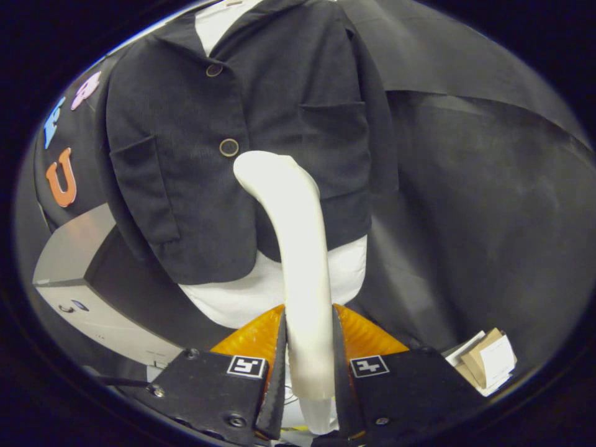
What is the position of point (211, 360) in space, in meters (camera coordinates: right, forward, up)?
(-0.039, 0.059, -0.066)

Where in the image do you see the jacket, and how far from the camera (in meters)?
(231, 151), 0.188 meters

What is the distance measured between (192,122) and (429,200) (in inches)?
21.65

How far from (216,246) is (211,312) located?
0.185 metres

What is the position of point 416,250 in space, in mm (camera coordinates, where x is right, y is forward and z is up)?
(391, 575, -103)

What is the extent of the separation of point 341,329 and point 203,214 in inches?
7.60

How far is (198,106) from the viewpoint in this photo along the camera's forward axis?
0.152 m

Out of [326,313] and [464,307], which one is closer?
[326,313]

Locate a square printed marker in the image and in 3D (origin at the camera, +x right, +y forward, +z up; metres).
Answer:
[246, 365], at (-0.023, 0.059, -0.066)

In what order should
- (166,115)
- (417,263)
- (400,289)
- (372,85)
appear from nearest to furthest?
(166,115) → (372,85) → (417,263) → (400,289)

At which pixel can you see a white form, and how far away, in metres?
[258, 292], 0.294 metres

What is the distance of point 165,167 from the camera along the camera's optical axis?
0.578ft

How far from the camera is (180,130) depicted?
161 millimetres

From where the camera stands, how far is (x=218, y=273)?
0.810 feet

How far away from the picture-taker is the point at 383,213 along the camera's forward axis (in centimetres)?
67.3

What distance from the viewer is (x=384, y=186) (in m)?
0.291

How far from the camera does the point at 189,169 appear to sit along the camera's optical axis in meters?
0.185

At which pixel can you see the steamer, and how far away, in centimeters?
[298,248], 12.6 centimeters

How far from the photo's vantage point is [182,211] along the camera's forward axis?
20.6cm

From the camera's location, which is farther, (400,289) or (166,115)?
(400,289)

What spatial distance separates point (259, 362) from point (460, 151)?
503 millimetres

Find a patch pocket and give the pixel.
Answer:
[143, 186]
